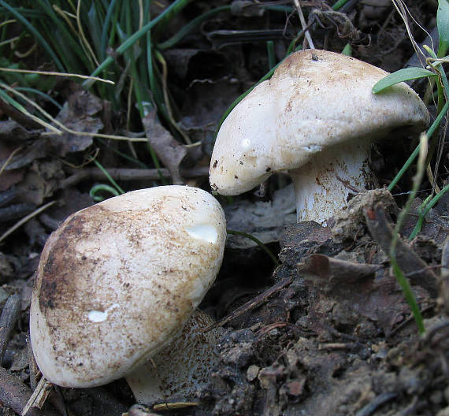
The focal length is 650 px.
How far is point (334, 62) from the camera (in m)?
0.210
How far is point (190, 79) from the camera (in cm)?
31.3
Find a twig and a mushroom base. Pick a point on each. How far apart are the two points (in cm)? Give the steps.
Twig: pixel (131, 175), depth ≈ 28.4 cm
Mushroom base: pixel (179, 364), depth ≈ 21.3 cm
Difference in the image plane ≈ 7.1 cm
Depth difference = 28.4 - 21.3 = 7.1 cm
Straight-line distance = sqrt(difference in the image plane^2 + depth difference^2) = sqrt(7.1^2 + 7.1^2) = 10.0 cm
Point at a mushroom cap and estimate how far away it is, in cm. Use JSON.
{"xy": [306, 117], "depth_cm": 19.8}
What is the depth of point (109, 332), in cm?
18.2
